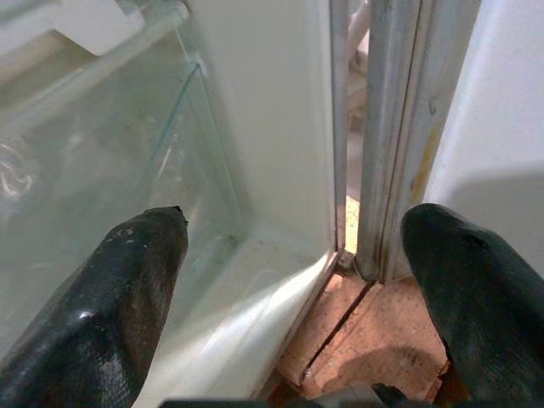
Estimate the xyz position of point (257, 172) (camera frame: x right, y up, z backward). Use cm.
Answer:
(-1.6, 2.6, -29.5)

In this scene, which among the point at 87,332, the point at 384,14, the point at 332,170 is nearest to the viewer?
the point at 87,332

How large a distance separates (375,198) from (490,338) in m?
0.192

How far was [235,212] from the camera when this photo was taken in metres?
0.333

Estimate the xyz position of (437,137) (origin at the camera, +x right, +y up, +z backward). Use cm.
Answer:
(8.8, 3.6, -18.9)

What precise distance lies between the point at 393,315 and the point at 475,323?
0.269 m

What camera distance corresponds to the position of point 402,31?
155 mm

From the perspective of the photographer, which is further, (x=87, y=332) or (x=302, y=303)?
(x=302, y=303)

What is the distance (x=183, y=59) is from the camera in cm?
22.1

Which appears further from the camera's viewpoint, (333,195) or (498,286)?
(333,195)

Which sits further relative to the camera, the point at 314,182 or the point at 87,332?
the point at 314,182

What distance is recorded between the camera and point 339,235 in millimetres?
309

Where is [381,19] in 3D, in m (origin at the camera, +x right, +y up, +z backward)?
(0.048, 0.083, -0.156)

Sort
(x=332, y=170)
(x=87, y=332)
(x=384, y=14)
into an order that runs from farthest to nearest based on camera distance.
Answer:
1. (x=332, y=170)
2. (x=384, y=14)
3. (x=87, y=332)

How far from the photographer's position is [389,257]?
30.3 centimetres

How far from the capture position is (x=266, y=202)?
324 mm

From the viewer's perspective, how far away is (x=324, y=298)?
0.340m

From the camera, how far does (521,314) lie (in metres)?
0.061

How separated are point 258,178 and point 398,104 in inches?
5.70

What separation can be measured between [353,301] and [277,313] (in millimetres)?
85

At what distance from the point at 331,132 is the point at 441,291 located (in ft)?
0.509

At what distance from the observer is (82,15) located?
0.148m

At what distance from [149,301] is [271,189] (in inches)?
9.33
